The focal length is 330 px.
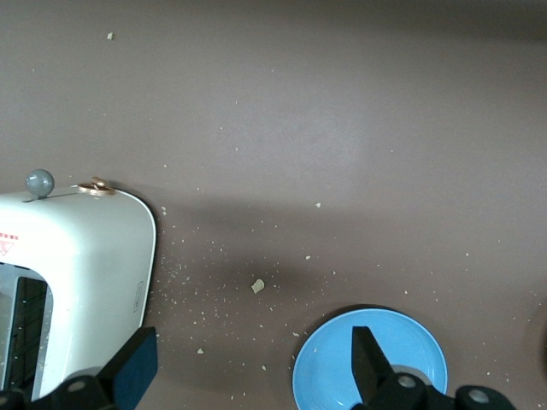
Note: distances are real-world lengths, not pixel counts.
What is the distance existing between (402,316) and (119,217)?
354mm

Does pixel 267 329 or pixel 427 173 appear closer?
pixel 427 173

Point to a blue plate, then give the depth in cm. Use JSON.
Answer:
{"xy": [325, 377], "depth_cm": 44.1}

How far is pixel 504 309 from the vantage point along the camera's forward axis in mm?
432

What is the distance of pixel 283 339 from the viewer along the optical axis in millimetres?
443

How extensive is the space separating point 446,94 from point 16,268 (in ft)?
1.584

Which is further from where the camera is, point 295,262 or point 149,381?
point 295,262

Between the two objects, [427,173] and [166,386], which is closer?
[427,173]

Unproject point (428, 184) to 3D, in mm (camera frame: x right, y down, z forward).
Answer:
(192, -30, 416)

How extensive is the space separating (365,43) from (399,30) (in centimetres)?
4.4

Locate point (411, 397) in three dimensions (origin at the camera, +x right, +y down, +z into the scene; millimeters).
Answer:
(39, 55, 96)

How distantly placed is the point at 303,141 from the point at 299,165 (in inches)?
1.18

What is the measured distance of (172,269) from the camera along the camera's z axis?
43.4 centimetres

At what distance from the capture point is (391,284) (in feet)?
1.414

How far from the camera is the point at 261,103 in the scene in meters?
0.408

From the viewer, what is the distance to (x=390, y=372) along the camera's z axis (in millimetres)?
114

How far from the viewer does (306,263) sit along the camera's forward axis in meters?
0.430

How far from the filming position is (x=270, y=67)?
403 mm
